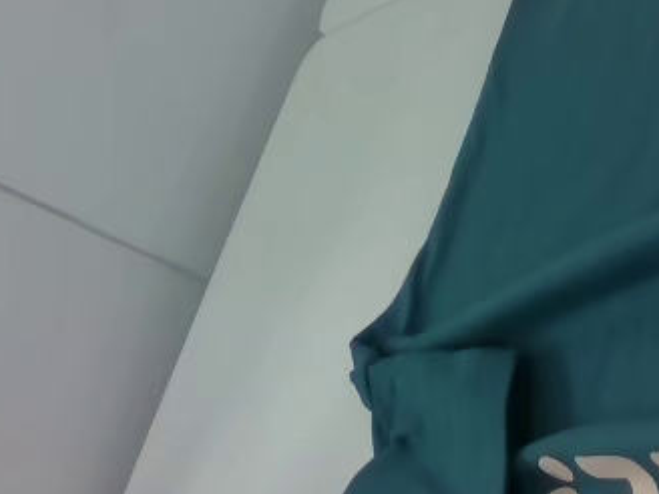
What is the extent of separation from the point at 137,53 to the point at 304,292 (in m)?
0.303

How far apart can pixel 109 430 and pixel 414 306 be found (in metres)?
0.433

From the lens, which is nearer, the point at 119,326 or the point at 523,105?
the point at 523,105

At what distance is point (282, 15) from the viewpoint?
3.329 ft

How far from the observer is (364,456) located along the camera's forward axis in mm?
606

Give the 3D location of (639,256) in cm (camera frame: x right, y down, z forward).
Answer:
(11.1, 0.3, 43.9)

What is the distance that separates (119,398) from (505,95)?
474 millimetres

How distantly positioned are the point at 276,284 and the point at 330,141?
0.354 feet

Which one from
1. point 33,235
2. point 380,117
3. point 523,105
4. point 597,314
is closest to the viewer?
point 597,314

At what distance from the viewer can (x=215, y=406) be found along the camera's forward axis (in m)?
0.820

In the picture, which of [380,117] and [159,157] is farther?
[159,157]

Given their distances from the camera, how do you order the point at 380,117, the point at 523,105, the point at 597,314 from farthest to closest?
the point at 380,117, the point at 523,105, the point at 597,314

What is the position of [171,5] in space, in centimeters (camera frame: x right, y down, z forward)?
(-12.8, -19.6, 97.6)

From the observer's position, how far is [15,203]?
3.050 ft

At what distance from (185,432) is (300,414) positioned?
0.593 ft

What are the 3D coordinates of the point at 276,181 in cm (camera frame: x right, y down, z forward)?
(-4.0, -4.9, 91.0)

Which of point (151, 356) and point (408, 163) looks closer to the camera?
point (408, 163)

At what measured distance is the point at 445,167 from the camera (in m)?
0.663

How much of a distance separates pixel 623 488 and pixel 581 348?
0.068 m

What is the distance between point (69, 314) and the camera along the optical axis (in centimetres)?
94.9

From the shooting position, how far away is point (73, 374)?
95.0 cm

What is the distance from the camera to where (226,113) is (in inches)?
39.24

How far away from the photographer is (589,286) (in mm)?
465
